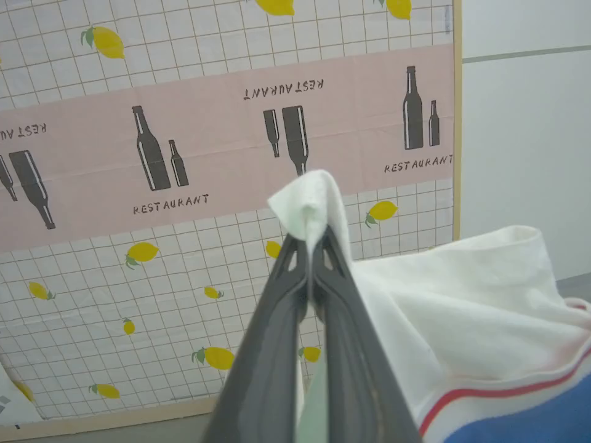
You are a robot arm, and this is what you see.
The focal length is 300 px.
less depth (the surface at (434, 99) vs the surface at (586, 38)): The surface at (434, 99).
the surface at (136, 277) to the surface at (586, 38) straight line: 1.462 m.
the surface at (575, 191) → the surface at (7, 411) length: 1.963 m.
the surface at (7, 411) z-depth: 0.869 m.
